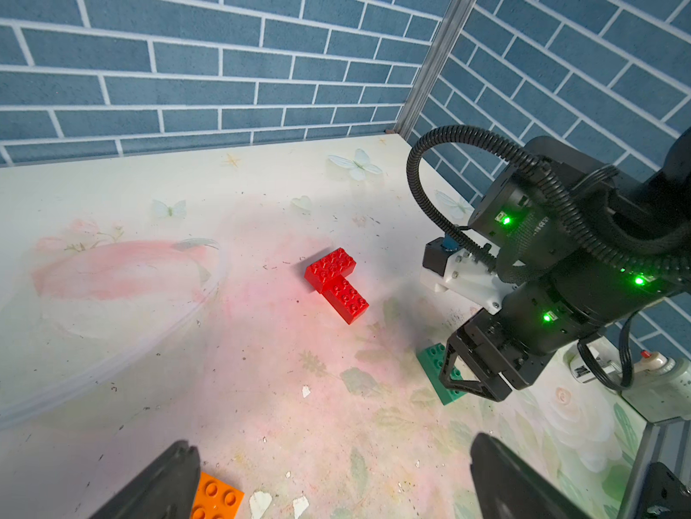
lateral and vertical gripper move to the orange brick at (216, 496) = Left by 0.091 meters, then down by 0.154 meters.
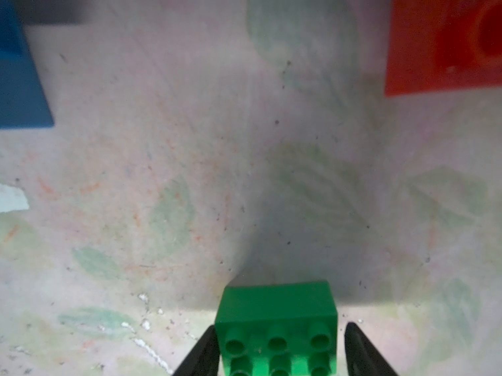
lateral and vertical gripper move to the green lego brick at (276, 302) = Left by 0.001 meters, then up by 0.013 meters.
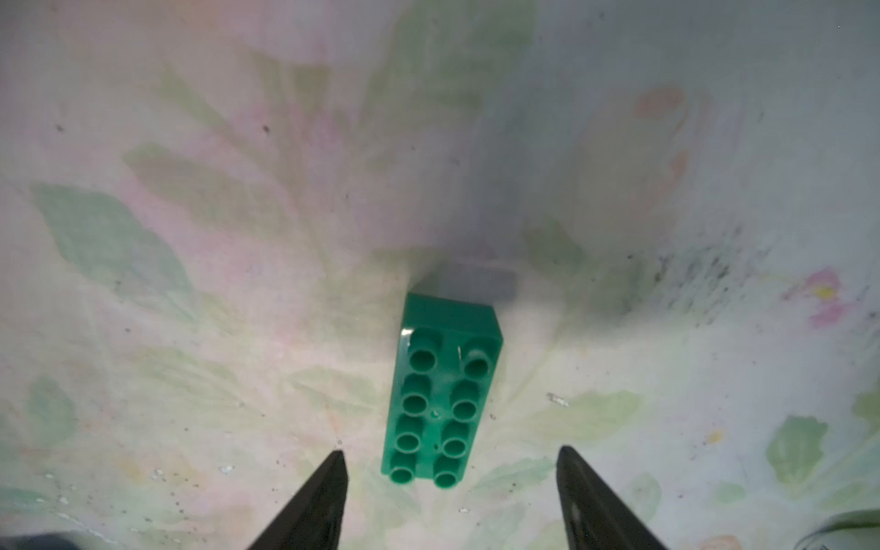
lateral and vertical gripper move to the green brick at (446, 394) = Left by 0.000 meters, then up by 0.015 meters.
